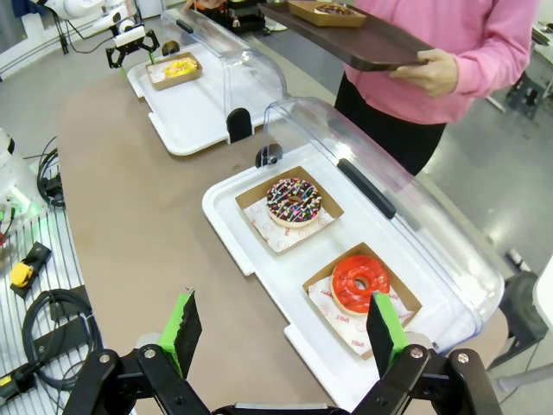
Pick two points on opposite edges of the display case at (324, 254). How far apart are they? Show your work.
Physical span: about 26.5 cm
Edge pixels: (270, 295), (420, 185)
Apparent span = sqrt((420 - 270)^2 + (295 - 185)^2) = 186 px
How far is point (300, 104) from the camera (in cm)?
46.5
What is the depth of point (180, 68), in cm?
77.7
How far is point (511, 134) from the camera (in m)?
2.238
